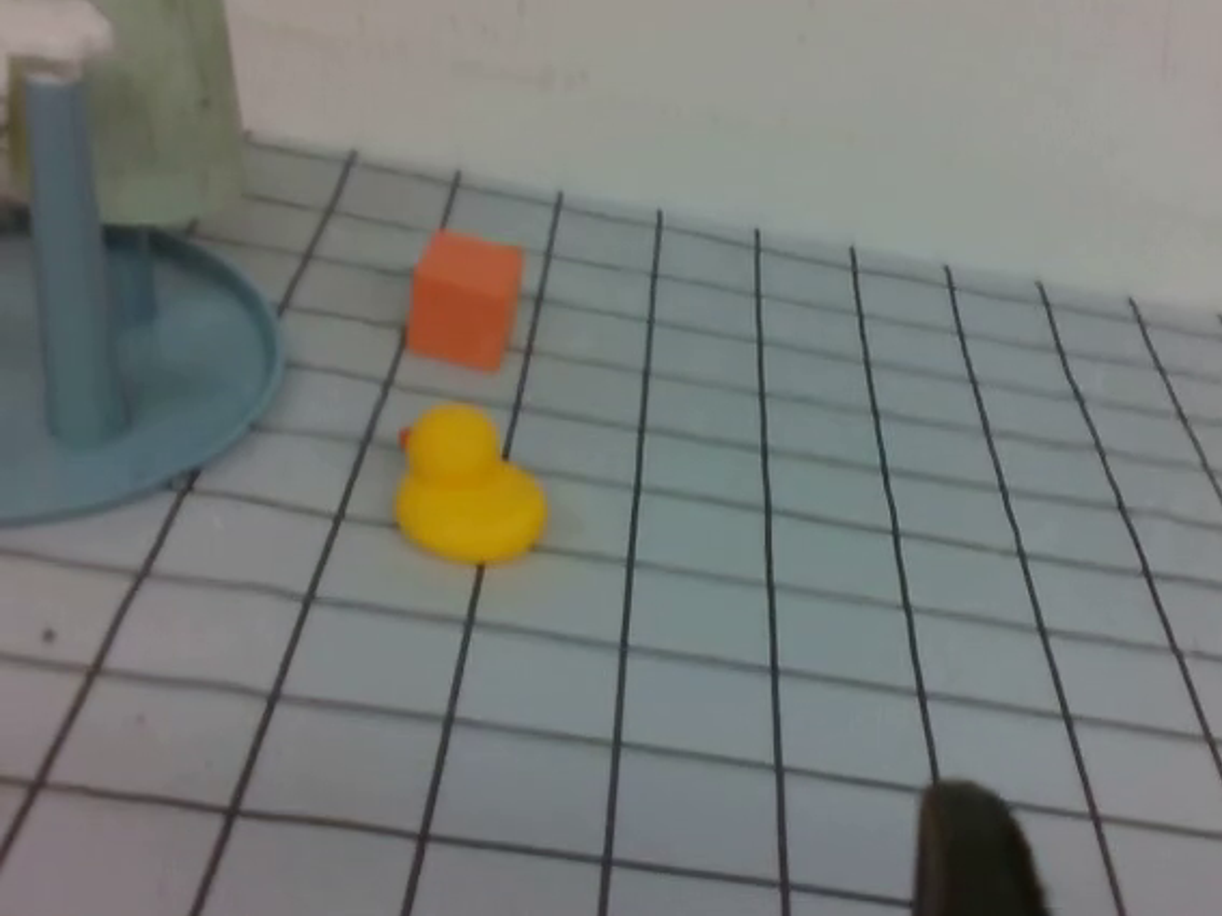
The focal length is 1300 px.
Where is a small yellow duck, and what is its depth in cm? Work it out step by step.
Pixel: (466, 505)
Edge pixels: (411, 430), (507, 558)
Size in pixels = √((507 - 411)² + (558 - 430)²) = 160 px
Physical size ≈ 4.6 cm
Depth = focal length × physical size / size in pixels = 1300 × 4.6 / 160 = 37.4 cm
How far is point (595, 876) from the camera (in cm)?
31.8
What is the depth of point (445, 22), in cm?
51.7
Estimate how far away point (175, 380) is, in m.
0.415
